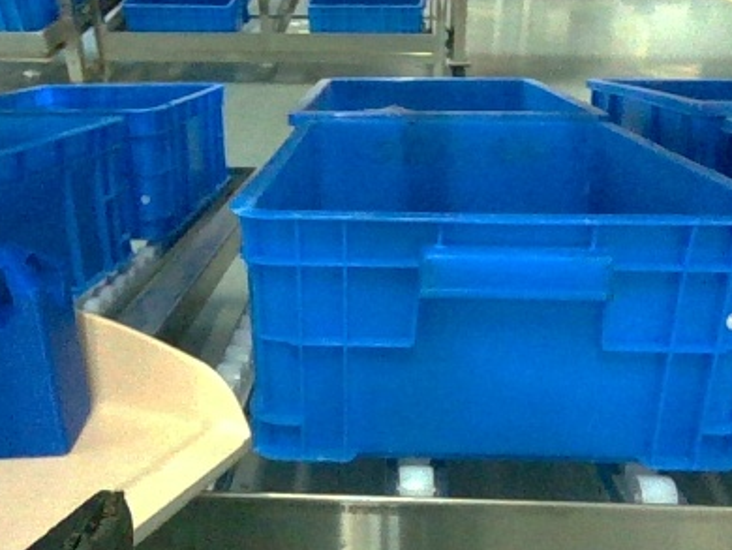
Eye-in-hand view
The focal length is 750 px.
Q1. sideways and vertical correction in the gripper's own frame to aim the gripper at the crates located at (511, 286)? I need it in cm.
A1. It's 7.4 cm right and 12.2 cm down in the gripper's frame.

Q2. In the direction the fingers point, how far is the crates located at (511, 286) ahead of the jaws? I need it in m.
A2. Approximately 0.283 m.

